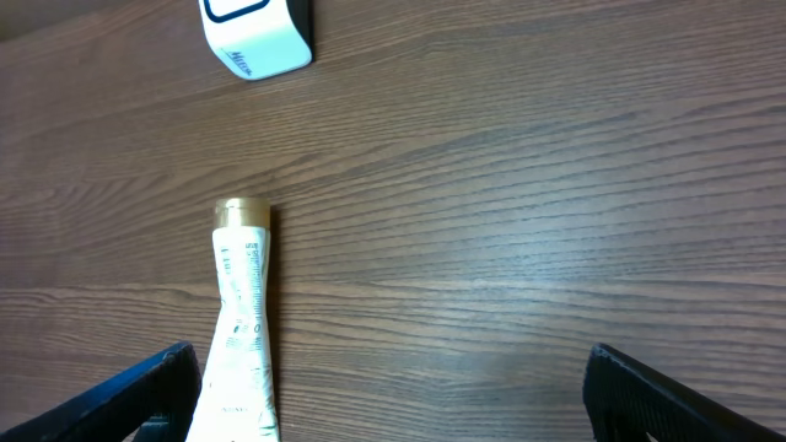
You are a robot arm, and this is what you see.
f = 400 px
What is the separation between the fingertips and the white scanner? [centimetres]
about 34.8 centimetres
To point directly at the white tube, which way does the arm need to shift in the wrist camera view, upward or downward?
down
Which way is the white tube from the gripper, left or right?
left
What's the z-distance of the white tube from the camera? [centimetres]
about 30.9 centimetres
